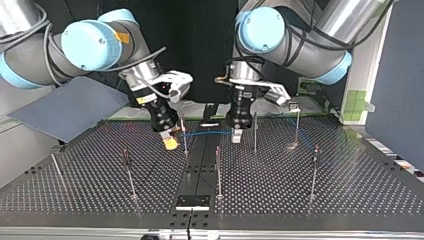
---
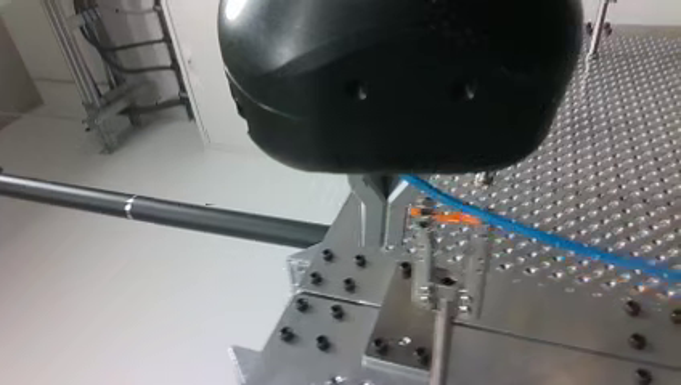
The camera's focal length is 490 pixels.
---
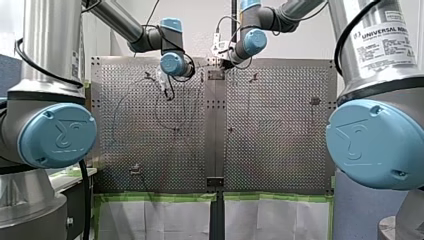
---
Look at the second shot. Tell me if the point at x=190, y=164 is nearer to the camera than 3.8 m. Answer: Yes
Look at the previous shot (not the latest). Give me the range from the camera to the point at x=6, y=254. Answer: Maybe 1.6 m.
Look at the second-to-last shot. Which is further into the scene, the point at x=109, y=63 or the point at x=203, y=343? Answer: The point at x=109, y=63 is further.
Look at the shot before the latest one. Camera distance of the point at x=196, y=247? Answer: It's 1.5 m away.
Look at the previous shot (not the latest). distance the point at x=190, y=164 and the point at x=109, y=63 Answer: I'd say 0.6 m.
